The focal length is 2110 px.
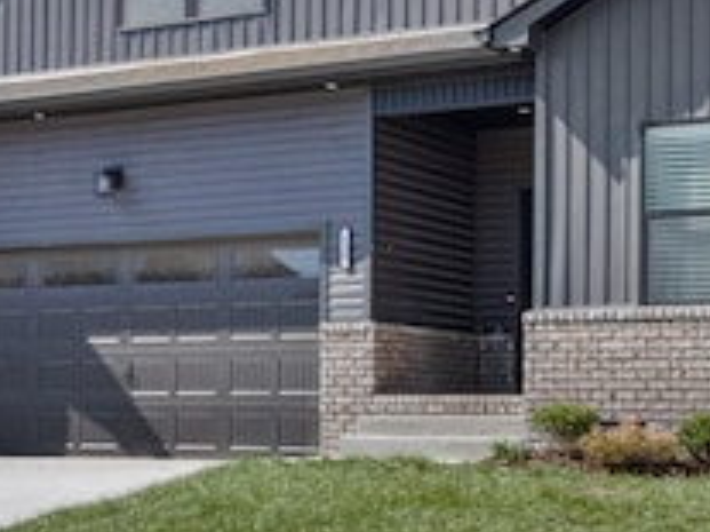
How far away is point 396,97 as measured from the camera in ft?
64.8

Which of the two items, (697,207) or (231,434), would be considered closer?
(697,207)

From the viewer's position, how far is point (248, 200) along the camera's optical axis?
20586 mm

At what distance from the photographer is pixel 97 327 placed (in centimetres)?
2176

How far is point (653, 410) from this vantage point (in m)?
17.1

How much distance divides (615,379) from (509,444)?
1.02m

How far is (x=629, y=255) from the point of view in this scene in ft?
57.2

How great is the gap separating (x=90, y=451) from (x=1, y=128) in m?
3.57

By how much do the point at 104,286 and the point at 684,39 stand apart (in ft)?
23.8

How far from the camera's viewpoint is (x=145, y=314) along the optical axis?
70.3 feet

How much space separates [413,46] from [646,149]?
2988 mm

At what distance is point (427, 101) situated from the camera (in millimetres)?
19579

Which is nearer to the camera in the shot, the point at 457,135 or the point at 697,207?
the point at 697,207

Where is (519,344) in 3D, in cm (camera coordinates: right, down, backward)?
(164, 78, -2115)

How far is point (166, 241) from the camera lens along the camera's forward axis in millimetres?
21212

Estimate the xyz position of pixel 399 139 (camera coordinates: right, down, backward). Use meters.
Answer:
(0.43, -1.22, -20.31)

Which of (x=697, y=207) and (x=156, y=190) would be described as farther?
(x=156, y=190)

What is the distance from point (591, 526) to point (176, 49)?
9.96 metres

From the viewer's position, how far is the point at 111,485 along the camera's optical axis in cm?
1683

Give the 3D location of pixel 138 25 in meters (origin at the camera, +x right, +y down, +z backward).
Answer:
(-2.23, -2.48, -21.73)

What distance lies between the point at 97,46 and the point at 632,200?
6.95 m
